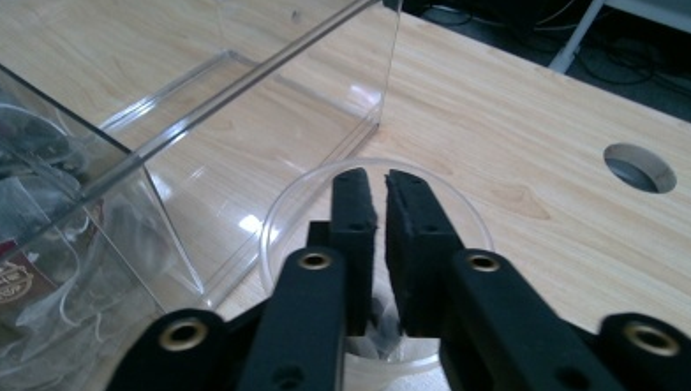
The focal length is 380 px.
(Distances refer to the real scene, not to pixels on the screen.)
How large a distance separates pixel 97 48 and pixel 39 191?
0.259 m

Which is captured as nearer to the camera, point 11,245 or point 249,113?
point 11,245

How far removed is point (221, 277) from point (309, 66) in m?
0.106

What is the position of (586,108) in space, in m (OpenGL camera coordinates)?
(0.204, 0.074, -0.321)

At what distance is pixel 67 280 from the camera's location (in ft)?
0.386

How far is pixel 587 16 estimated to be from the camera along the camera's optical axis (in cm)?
142.0

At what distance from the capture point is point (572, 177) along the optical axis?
0.884 ft

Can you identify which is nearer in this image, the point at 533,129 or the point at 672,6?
the point at 533,129

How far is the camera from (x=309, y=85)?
166 mm

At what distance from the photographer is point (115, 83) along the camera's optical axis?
0.290 metres

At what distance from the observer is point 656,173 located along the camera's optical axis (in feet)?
0.944

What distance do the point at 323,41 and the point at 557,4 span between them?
187.1 cm

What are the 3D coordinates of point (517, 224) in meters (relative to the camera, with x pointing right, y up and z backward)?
(0.108, -0.018, -0.240)

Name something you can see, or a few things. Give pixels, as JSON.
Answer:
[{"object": "clear round plastic cup", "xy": [372, 185]}]

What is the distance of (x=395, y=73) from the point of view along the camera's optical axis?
330mm

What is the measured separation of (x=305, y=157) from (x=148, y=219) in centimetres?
9.3

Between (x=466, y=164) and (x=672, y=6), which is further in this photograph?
(x=672, y=6)

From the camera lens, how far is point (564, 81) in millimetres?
343
